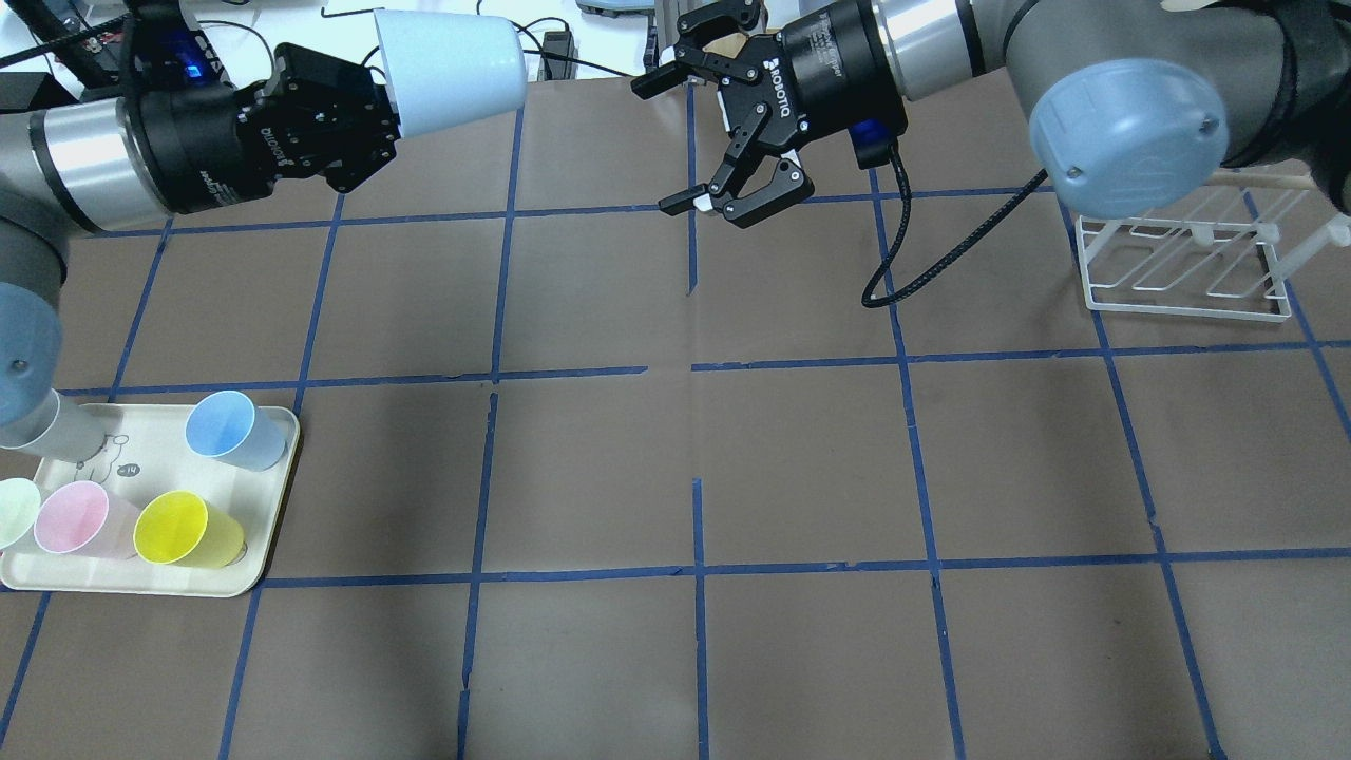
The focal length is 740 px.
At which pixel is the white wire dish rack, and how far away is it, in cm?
(1188, 264), 85.2 cm
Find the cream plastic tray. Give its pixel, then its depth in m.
(253, 499), 0.841 m
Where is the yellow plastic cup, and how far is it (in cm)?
(174, 527), 79.6 cm
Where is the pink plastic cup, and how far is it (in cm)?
(81, 518), 80.4 cm
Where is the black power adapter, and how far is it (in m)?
(559, 52), 1.205 m
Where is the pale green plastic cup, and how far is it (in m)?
(20, 505), 0.801 m
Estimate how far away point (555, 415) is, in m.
0.869
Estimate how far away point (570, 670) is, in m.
0.749
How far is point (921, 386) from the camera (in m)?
0.860
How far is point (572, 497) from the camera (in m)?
0.829
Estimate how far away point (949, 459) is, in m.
0.826
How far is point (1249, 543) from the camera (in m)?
0.770
